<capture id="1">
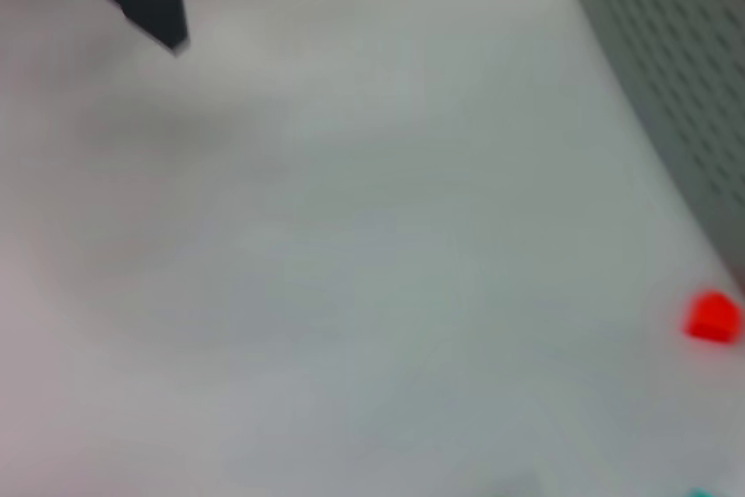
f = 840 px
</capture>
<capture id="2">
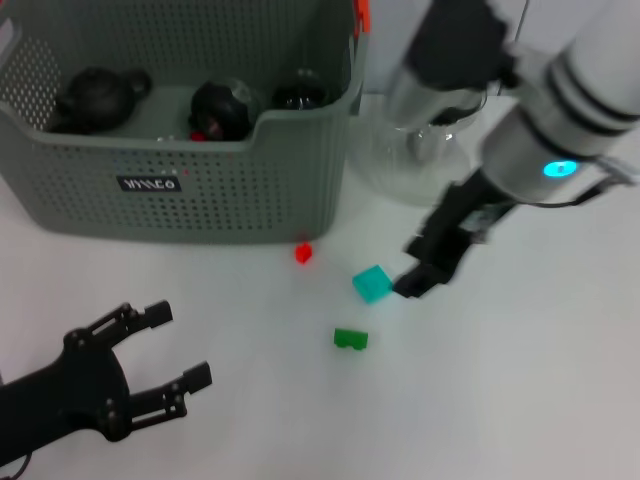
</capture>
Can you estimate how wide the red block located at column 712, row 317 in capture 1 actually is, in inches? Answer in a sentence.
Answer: Edge to edge, the red block located at column 712, row 317 in capture 1 spans 0.8 inches.
